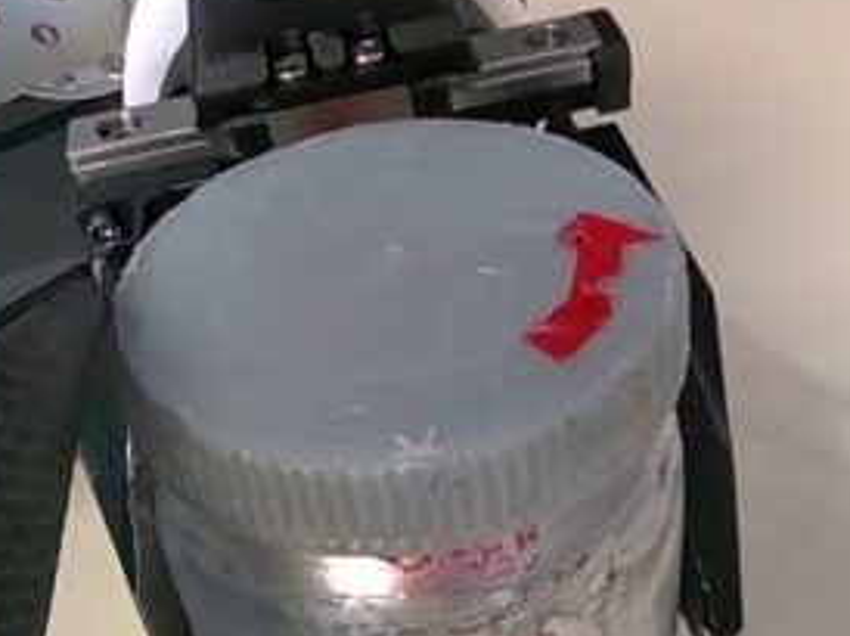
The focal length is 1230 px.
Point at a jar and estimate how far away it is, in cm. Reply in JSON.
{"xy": [407, 333], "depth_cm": 9.3}
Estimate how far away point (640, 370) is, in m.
0.089
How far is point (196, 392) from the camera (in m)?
0.091
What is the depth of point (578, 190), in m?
0.105
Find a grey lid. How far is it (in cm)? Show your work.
Position in the image: (345, 395)
Endpoints: (122, 336), (687, 336)
Size in pixels = 687 − 122 = 565 px
Physical size ≈ 4.4 cm
Depth = focal length × physical size ÷ size in pixels = 1230 × 4.4 ÷ 565 = 9.6 cm
